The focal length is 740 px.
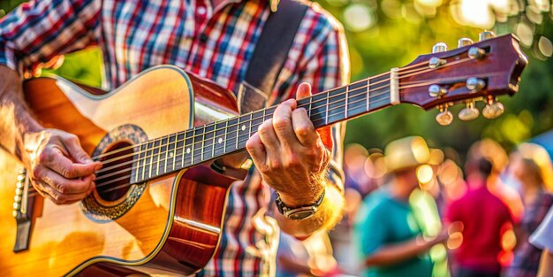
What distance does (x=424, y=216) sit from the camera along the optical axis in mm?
7301

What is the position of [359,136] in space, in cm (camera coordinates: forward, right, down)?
(1762, 197, -4)

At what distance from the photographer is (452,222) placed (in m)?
7.62

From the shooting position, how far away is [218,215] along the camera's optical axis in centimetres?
249

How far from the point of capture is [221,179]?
2.48 metres

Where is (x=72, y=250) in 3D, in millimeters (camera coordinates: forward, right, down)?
(2664, -735, 405)

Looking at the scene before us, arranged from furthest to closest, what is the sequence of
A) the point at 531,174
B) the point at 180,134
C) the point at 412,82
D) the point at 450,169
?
the point at 450,169, the point at 531,174, the point at 180,134, the point at 412,82

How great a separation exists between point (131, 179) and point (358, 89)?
95 centimetres

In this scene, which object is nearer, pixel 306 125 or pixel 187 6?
pixel 306 125

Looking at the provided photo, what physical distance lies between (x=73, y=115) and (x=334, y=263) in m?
4.60

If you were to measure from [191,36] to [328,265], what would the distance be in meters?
4.28

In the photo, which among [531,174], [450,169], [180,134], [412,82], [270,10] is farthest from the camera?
[450,169]

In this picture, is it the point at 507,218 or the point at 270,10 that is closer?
the point at 270,10

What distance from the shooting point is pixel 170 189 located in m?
2.43

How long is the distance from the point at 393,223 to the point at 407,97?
14.0 ft

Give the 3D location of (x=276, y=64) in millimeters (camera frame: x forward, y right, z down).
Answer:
(2824, 2, -284)

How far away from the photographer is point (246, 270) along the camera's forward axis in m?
2.77

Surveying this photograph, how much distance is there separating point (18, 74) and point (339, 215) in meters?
1.48

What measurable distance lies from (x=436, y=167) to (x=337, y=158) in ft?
20.3

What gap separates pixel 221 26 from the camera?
9.50ft

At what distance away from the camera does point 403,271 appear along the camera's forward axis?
6.12 m

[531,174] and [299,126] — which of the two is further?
[531,174]

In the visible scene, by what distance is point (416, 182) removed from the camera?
6.65 metres
